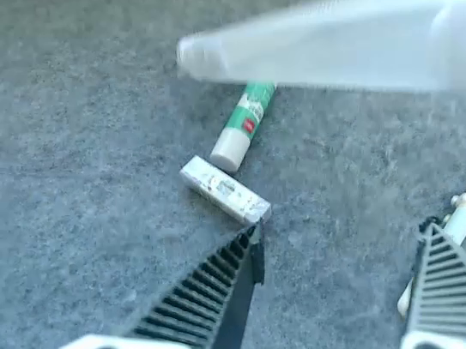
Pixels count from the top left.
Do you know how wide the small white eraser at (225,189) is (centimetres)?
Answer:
Roughly 1.9 centimetres.
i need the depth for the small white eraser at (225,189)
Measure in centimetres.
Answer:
Roughly 24.0 centimetres.
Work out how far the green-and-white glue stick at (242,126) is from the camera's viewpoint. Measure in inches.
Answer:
Roughly 10.2 inches.
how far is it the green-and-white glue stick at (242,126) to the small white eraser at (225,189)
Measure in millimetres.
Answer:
Roughly 46 millimetres.
